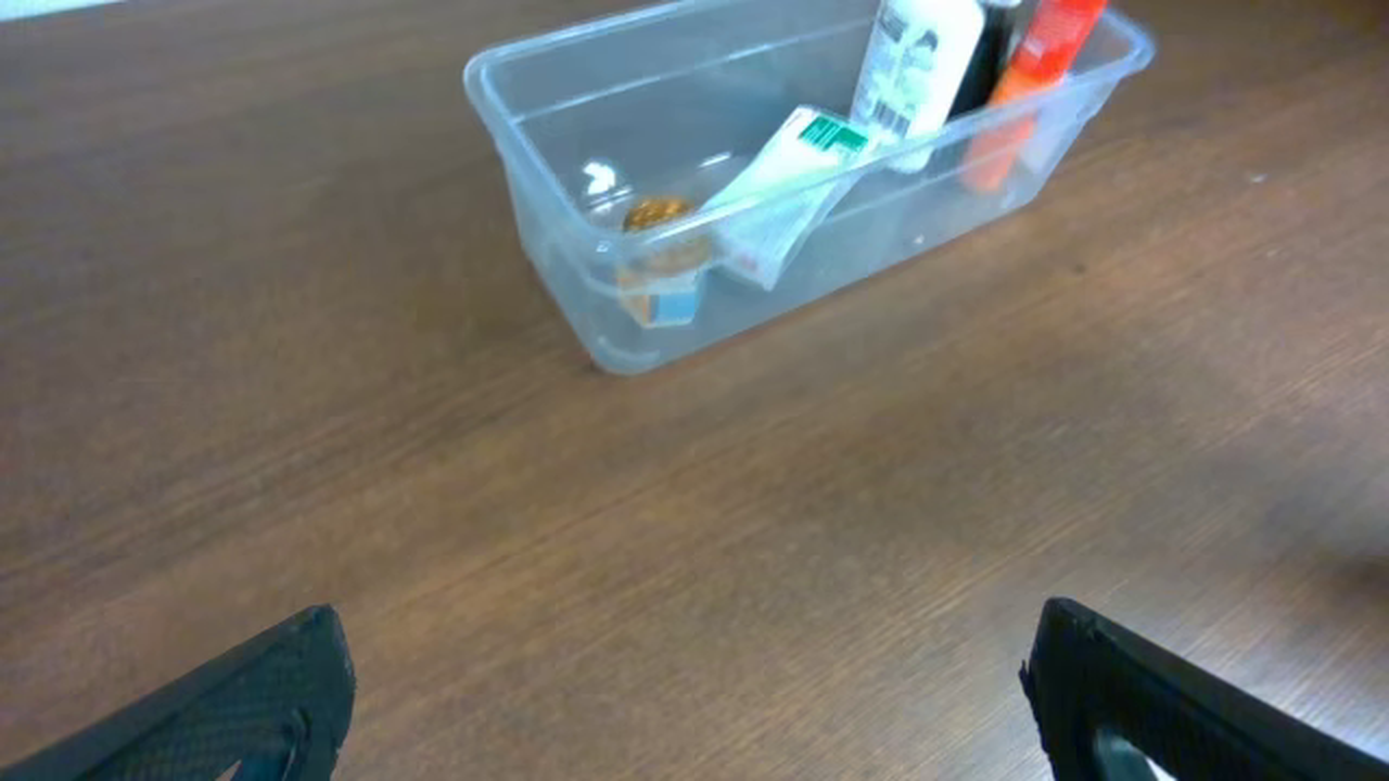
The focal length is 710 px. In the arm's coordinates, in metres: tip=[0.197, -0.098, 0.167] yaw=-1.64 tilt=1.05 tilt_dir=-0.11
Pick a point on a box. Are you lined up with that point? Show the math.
Box: at (634, 105)
Going straight down, the gripper lands at: (651, 775)
Error right in the image ≈ -0.023 m
Error up in the image ≈ 0.295 m
Image right, in the arm's axes = (cos(yaw), sin(yaw)) = (cos(-1.64), sin(-1.64)) = (-0.069, -0.998)
Image up, in the arm's axes = (-sin(yaw), cos(yaw)) = (0.998, -0.069)
Move = error right × image right + error up × image up = -0.023 × (-0.069, -0.998) + 0.295 × (0.998, -0.069) = (0.296, 0.003) m
Goal = tip + move = (0.197, -0.098) + (0.296, 0.003) = (0.493, -0.095) m
Length of the move = √(0.296² + 0.003²) = 0.296 m
Lined up (within 0.02 m)? 0.296 ≥ 0.02, so no
